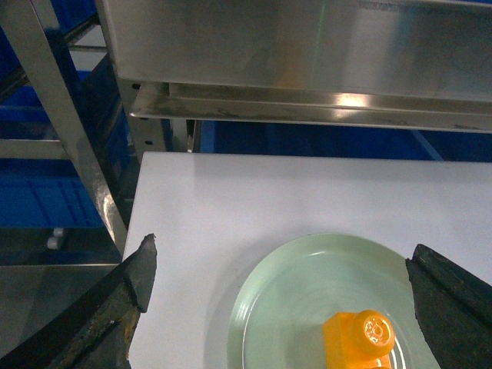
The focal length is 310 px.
Q: How should I move — left/right, up/down — so the gripper aims at the orange-yellow block? Give it in cm. A rough figure will do. Spell it out.
A: five centimetres to the right / ten centimetres down
Q: Along the approach axis, how far is the orange-yellow block ahead of the jaws? Give it in cm. A rough figure will do. Spell it out.
A: four centimetres
